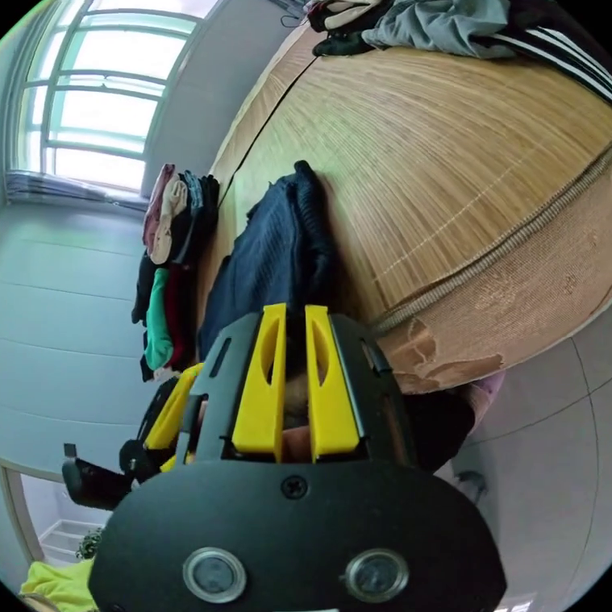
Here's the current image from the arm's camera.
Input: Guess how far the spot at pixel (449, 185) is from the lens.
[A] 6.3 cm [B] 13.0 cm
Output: [B] 13.0 cm
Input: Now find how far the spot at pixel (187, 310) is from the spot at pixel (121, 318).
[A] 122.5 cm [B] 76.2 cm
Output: [A] 122.5 cm
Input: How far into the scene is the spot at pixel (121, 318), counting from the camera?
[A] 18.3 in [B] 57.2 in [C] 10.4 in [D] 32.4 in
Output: [B] 57.2 in
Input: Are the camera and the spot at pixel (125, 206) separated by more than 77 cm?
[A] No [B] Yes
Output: [B] Yes
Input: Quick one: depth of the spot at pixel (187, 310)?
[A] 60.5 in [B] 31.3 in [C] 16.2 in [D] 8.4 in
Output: [B] 31.3 in
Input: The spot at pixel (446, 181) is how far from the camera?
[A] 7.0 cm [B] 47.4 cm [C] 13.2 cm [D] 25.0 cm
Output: [C] 13.2 cm
